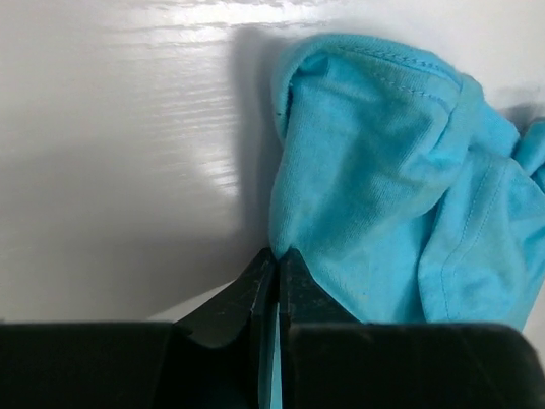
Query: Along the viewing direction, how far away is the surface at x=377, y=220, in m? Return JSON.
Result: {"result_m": 0.138}
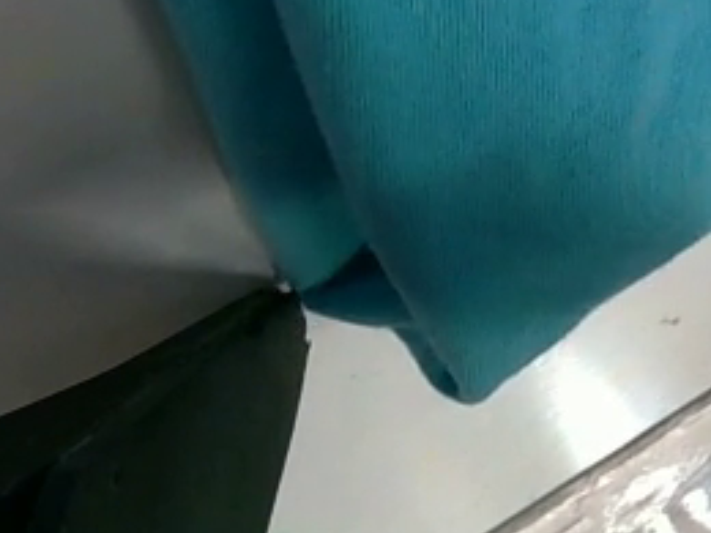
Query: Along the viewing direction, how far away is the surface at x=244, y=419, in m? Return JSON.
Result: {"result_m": 0.134}
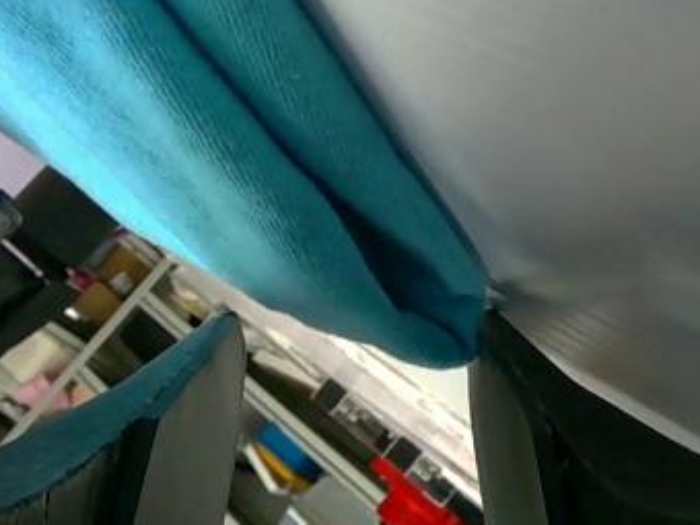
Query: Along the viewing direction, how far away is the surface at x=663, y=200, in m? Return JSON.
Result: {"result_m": 0.071}
